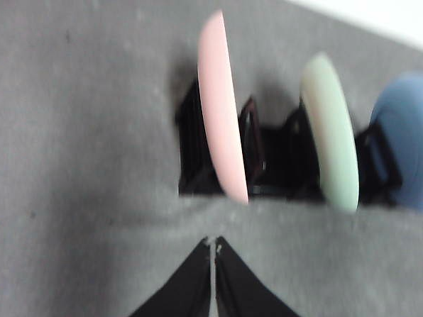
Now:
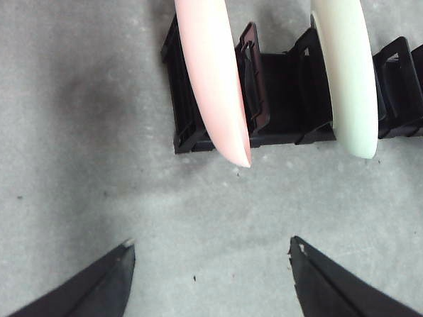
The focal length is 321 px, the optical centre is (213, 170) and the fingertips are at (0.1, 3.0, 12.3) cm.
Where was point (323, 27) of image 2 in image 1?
[311, 102]
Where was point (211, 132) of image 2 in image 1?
[217, 166]
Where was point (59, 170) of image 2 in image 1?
[73, 196]
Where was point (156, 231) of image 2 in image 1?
[154, 261]
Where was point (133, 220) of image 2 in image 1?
[133, 249]
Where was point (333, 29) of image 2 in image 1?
[320, 104]
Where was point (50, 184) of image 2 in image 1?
[63, 207]
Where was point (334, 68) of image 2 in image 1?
[320, 134]
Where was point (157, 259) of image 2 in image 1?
[151, 288]
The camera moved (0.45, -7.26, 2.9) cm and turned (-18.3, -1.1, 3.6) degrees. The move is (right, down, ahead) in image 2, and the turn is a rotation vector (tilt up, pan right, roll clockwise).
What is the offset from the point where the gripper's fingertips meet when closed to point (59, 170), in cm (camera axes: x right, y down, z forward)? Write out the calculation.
Match in image 1: (73, 196)
Lens distortion: small
With the camera's turn undone = (73, 196) rotated by (18.3, 1.1, -3.6) degrees = (76, 101)
Shift in y = 101 − 170 = -69 px
Pixels from centre = 101 − 170 = -69 px
Depth = (focal length × move down − pixels from centre × move ahead) ÷ shift = (321 × (-7.26) − (-69) × 2.9) ÷ (-69) = (-2330.46 − (-200.1)) ÷ (-69) = -2130.36 ÷ (-69) = 30.9 cm
Right of the camera ≈ -14.6 cm
Down from the camera ≈ 0.0 cm
From the fingertips = (right, down, depth) − fingertips = (-14.6, 0.0, 30.9) − (0.1, 3.0, 12.3) = (-14.7, -3.0, 18.6) cm
If I closed now, would that point be between the fingertips? no
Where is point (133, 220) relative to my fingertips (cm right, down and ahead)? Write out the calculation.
Match in image 1: (133, 249)
Lens distortion: small
With the camera's turn undone = (133, 249) rotated by (18.3, 1.1, -3.6) degrees = (143, 149)
Shift in y = 149 − 220 = -71 px
Pixels from centre = 149 − 170 = -21 px
Depth = (focal length × move down − pixels from centre × move ahead) ÷ shift = (321 × (-7.26) − (-21) × 2.9) ÷ (-71) = (-2330.46 − (-60.9)) ÷ (-71) = -2269.56 ÷ (-71) = 32.0 cm
Right of the camera = (x − centre x) × depth ÷ focal length = (133 − 213) × 32.0 ÷ 321 = -8.0 cm
Down from the camera = (y − centre y) × depth ÷ focal length = (220 − 170) × 32.0 ÷ 321 = 5.0 cm
From the fingertips = (right, down, depth) − fingertips = (-8.0, 5.0, 32.0) − (0.1, 3.0, 12.3) = (-8.1, 2.0, 19.7) cm
If I closed now, would that point be between the fingertips? no
